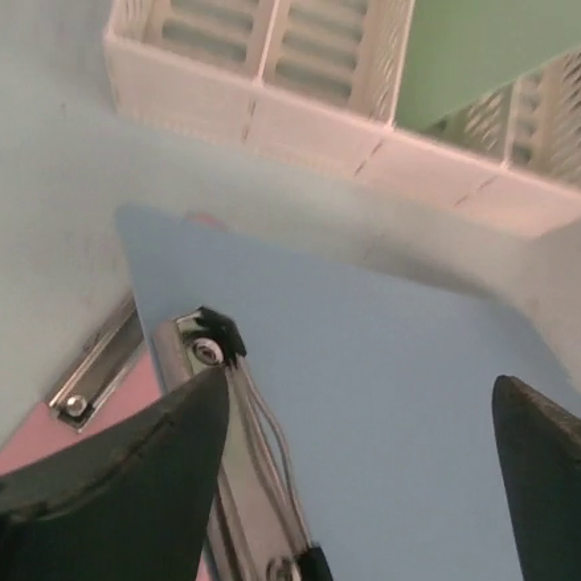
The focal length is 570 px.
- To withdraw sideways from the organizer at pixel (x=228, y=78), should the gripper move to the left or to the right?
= right
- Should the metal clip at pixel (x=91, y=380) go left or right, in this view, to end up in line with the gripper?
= right
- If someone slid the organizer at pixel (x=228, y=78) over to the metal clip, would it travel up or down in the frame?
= down
